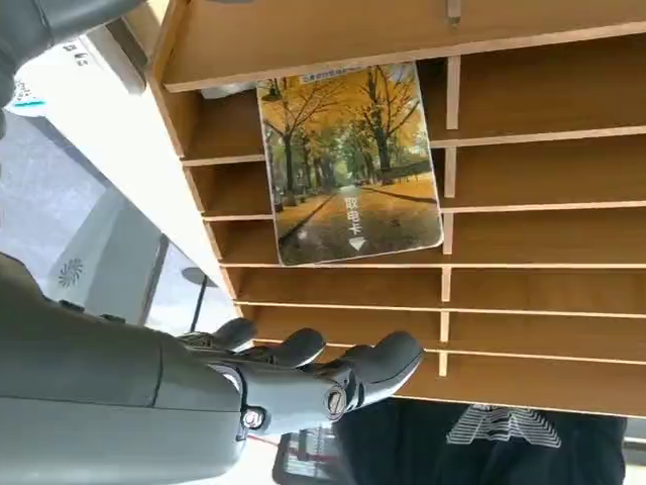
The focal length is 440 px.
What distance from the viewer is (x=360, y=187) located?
146mm

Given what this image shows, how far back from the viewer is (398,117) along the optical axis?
145 mm

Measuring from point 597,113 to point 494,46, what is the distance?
1.56 inches

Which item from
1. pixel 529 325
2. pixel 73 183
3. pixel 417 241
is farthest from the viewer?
pixel 73 183

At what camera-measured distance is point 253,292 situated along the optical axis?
21.3 centimetres

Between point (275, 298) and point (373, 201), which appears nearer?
point (373, 201)

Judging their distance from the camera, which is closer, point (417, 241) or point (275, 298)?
point (417, 241)

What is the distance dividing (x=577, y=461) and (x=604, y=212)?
804mm

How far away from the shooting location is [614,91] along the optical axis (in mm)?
140

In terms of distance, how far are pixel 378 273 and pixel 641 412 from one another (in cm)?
13.3

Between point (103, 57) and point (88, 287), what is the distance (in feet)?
3.872

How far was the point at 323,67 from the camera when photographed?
13.7cm

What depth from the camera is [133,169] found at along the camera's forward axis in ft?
1.037

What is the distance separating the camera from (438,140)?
14.4cm

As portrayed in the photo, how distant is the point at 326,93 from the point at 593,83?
84 millimetres

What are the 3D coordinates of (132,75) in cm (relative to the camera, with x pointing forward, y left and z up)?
(20.5, 9.2, 8.1)

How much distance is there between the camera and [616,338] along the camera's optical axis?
19.4 centimetres

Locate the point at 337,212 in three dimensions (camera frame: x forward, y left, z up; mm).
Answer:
(147, -5, 10)

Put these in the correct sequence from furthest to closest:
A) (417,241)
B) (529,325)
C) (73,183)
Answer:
(73,183)
(529,325)
(417,241)

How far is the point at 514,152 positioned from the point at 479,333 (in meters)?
0.086

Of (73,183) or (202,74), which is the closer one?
(202,74)

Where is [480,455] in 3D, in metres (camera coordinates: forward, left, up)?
(0.784, -0.276, -0.374)

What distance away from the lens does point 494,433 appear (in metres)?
0.801
